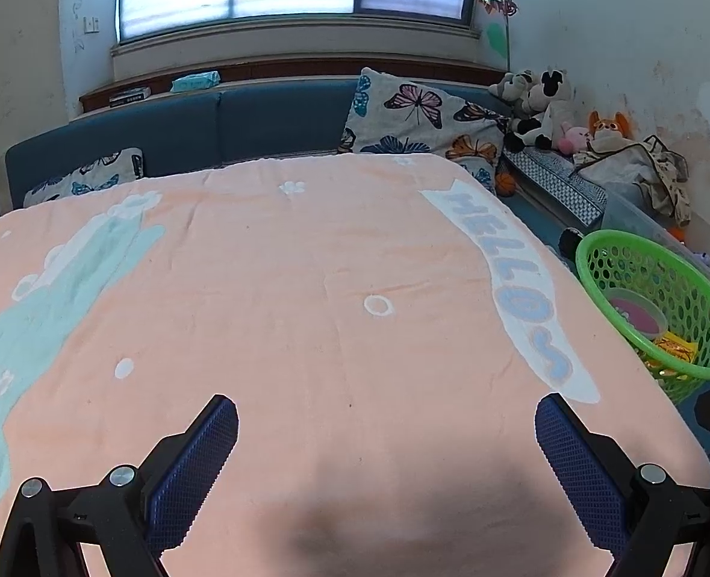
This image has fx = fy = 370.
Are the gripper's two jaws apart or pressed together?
Apart
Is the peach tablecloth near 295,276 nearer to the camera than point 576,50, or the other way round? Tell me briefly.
the peach tablecloth near 295,276
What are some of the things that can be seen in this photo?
A peach cloth with printed designs, a dark blue sofa, butterfly-patterned cushions, stuffed toys, a green plastic basket and a window are in view.
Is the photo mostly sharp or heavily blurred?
Mostly sharp
